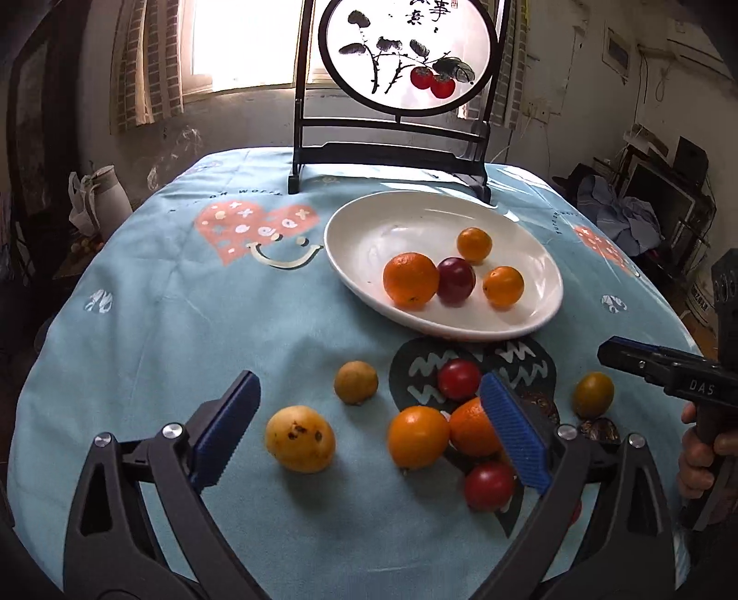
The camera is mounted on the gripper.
(1) From the camera's point of view, is pixel (554, 244) more than 20 centimetres away?
Solution: Yes.
(2) is pixel (161, 115) nearer to camera compared to pixel (592, 336)
Solution: No.
(3) Between pixel (161, 115) and pixel (596, 174), how far is it (cm)? Reply in plain English.
Solution: 181.8 centimetres
(4) What's the depth to pixel (596, 174) (cm)? Reply in plain English.
Solution: Approximately 90.1 centimetres.
(5) How distant is pixel (592, 336) from pixel (201, 119) (cm)? Reply in plain English.
Solution: Just about 128.3 centimetres.
(6) How far away does pixel (421, 226) sit from the point where this was shot (cm)? Reply in plain English.
Solution: The camera is 35.2 centimetres from pixel (421, 226).
